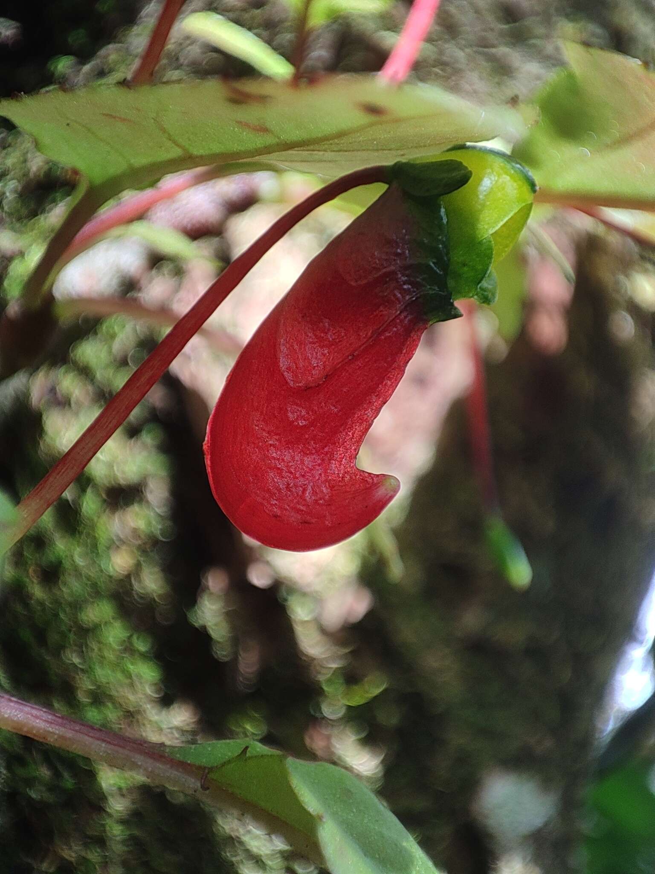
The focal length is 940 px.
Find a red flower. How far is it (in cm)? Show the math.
Position in the image: (333, 371)
Opposite edges: (251, 536), (443, 161)
Size in pixels = √((443 - 251)² + (536 - 161)²) = 421 px
Actual size ≈ 3.0 cm
Distance = focal length × actual size / size in pixels = 940 × 3.0 / 421 = 6.7 cm
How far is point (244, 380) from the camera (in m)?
0.07
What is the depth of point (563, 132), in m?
0.07
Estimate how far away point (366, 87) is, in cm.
5.5
